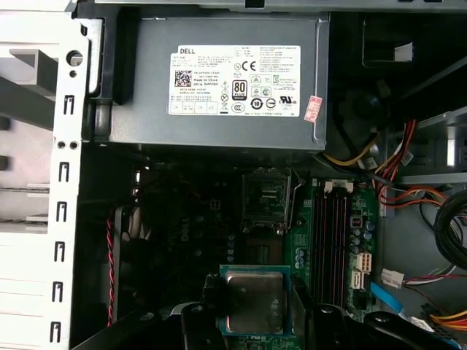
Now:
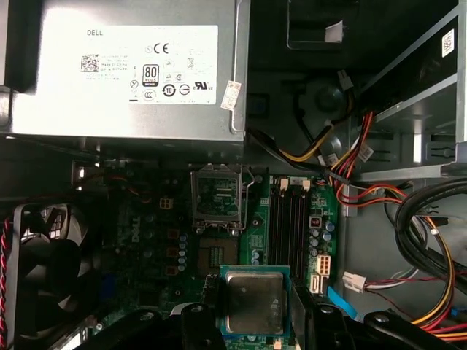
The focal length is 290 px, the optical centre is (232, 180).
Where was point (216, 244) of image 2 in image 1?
[262, 243]
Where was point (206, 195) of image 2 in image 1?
[252, 196]
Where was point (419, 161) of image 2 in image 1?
[452, 164]
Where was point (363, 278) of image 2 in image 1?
[402, 275]
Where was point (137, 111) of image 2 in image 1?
[227, 122]
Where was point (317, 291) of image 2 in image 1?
[358, 287]
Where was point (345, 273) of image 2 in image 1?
[383, 270]
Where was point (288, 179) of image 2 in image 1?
[331, 181]
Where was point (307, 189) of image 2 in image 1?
[350, 191]
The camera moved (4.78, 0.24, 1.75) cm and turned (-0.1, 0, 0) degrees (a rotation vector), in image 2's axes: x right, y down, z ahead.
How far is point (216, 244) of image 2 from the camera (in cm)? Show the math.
Same point in image 1: (262, 243)
Lens distortion: small
Corrected for the turn = (262, 243) rotated by (0.1, 0, 0) degrees = (262, 242)
Disparity in x = 262 - 216 = 46 px
Pixels from centre = 262 - 232 = 30 px
Depth = (focal length * move right - pixels from centre * move ahead) / disparity = (290 * 4.78 - 30 * 1.75) / 46 = (1386.2 - 52.5) / 46 = 1333.7 / 46 = 29.0 cm
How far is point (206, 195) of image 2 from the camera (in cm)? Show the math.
Same point in image 1: (252, 196)
Lens distortion: small
Corrected for the turn = (252, 196) rotated by (0.1, 0, 0) degrees = (252, 195)
Disparity in x = 252 - 206 = 46 px
Pixels from centre = 252 - 232 = 20 px
Depth = (focal length * move right - pixels from centre * move ahead) / disparity = (290 * 4.78 - 20 * 1.75) / 46 = (1386.2 - 35) / 46 = 1351.2 / 46 = 29.4 cm
